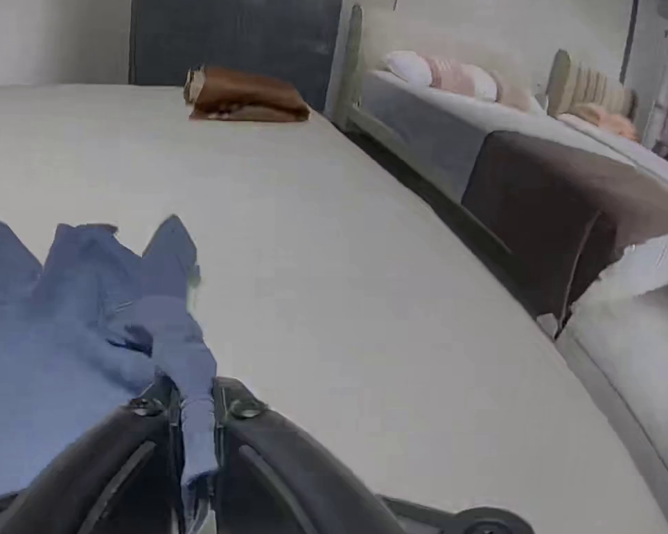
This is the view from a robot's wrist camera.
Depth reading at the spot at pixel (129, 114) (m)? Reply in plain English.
It's 0.71m away.
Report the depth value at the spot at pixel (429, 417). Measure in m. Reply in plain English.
About 0.30m from the camera.
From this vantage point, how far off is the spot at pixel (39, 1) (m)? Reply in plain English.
About 1.58m.
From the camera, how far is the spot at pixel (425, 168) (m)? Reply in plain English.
The spot at pixel (425, 168) sits about 2.01m away.
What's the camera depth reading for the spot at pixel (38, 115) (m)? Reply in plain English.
Looks like 0.61m.
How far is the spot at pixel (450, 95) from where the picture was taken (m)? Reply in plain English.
Depth: 2.27m.
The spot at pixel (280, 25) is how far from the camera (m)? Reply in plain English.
I'd estimate 2.40m.
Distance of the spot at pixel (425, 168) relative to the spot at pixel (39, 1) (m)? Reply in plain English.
They're about 2.59m apart.
